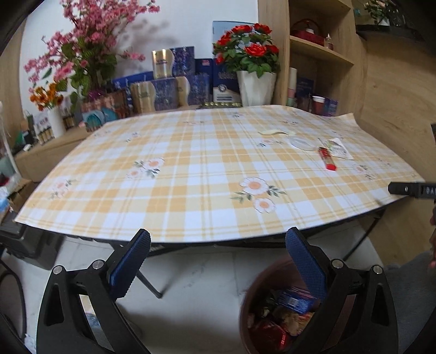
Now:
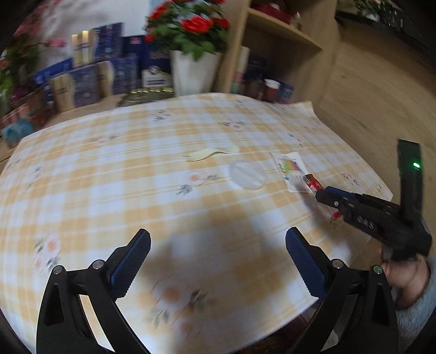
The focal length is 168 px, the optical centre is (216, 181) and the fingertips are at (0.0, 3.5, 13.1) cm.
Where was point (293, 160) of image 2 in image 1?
[334, 141]
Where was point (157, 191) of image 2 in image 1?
[243, 144]
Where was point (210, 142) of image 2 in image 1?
[275, 128]
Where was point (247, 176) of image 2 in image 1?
[302, 144]
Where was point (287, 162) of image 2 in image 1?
[330, 142]
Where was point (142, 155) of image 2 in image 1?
[228, 130]
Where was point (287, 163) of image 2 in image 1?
[330, 142]
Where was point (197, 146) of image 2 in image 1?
[266, 129]
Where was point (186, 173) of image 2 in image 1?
[261, 139]
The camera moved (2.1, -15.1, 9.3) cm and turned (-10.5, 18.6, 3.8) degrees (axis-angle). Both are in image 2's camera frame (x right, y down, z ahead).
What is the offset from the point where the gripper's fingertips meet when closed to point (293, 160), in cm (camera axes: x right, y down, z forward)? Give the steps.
In image 1: (334, 141)
Lens distortion: too large to triangulate
Depth ≈ 32.3 cm
Right of the camera ≈ 15.9 cm
Down from the camera ≈ -4.3 cm
From the fingertips = (right, down, depth) - fingertips = (15.9, -4.3, 32.3) - (0.0, 3.5, 13.1) = (15.9, -7.8, 19.2) cm
Between the fingers? no
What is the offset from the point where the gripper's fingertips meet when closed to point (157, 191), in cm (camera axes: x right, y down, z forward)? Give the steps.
In image 1: (243, 144)
Lens distortion: small
Corrected for the turn = (243, 144) rotated by (10.5, -18.6, -3.8) degrees = (184, 110)
Parallax in y = 110 - 191 = -81 px
Pixels from centre = 110 - 181 = -71 px
Depth = (focal length · move down - pixels from centre · move ahead) / parallax = (168 · (-15.1) - (-71) · 9.3) / (-81) = (-2536.8 - (-660.3)) / (-81) = -1876.5 / (-81) = 23.2 cm
Right of the camera ≈ -8.6 cm
Down from the camera ≈ 1.5 cm
From the fingertips = (right, down, depth) - fingertips = (-8.6, 1.5, 23.2) - (0.0, 3.5, 13.1) = (-8.6, -2.0, 10.1) cm
Between the fingers? no
